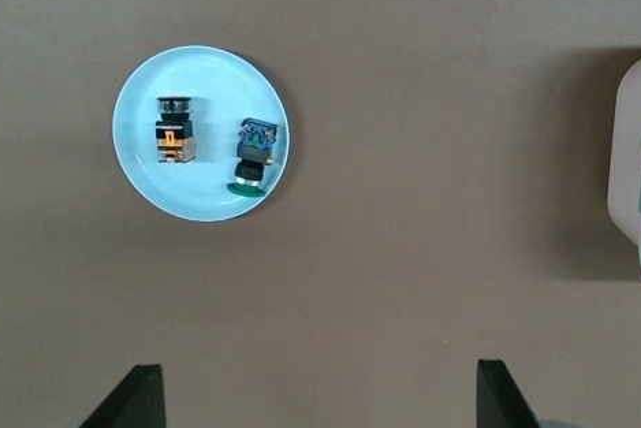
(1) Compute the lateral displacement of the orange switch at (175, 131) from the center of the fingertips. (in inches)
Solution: Left 6.8 in
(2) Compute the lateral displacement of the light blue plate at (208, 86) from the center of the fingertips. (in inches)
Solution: Left 5.7 in
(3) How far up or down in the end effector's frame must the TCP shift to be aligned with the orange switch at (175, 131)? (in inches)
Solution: Up 2.7 in
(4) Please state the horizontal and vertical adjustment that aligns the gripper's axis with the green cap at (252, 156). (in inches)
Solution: Left 3.8 in / up 1.7 in
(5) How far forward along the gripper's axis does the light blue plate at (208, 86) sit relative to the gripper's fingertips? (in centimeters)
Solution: Around 40.1 cm
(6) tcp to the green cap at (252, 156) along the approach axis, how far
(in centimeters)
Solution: Around 38.2 cm
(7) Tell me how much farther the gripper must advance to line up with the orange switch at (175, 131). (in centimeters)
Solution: Around 37.4 cm
